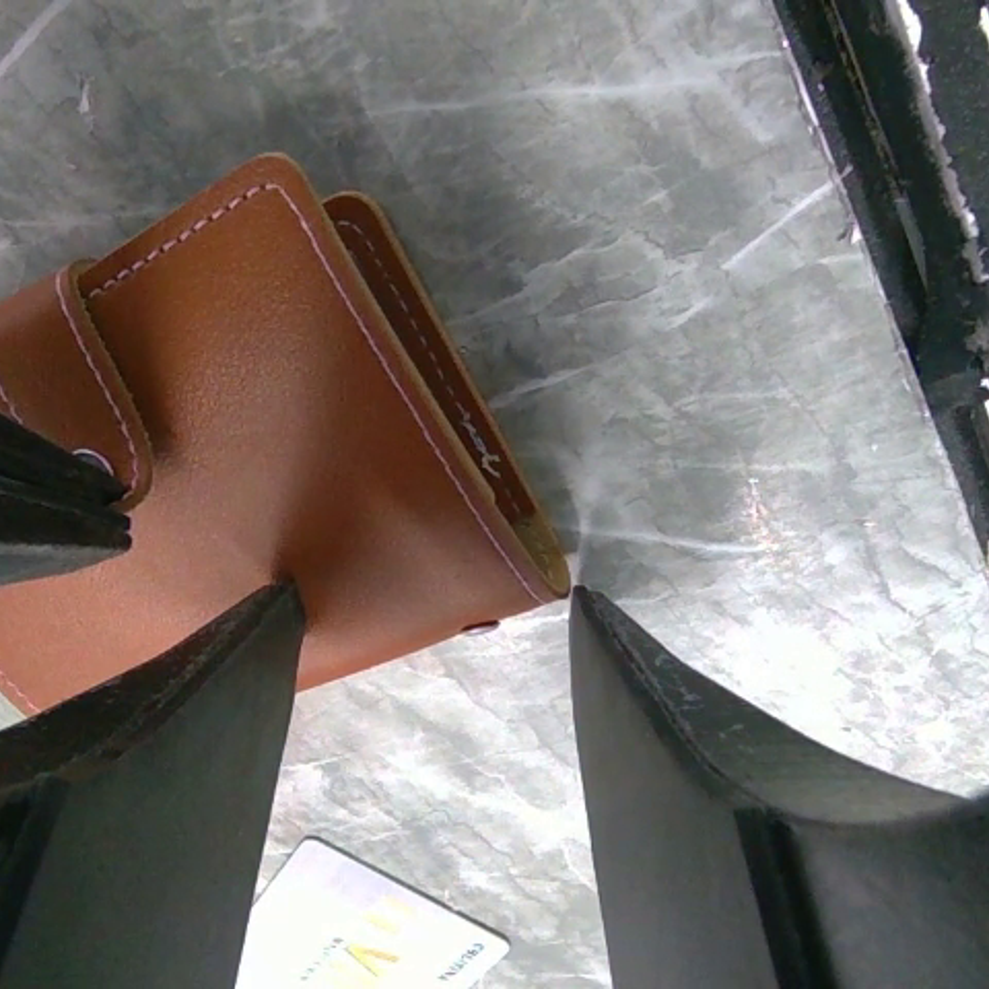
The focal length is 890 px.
Does the ray from the fingers go within 0.87 inches of the wallet at (229,361)? No.
How far is it from the fingertips to the white credit card at (345,932), in inches? 4.2
How far away along the pointing direction is the wallet at (229,361) from the gripper fingertips, in inches? 0.6
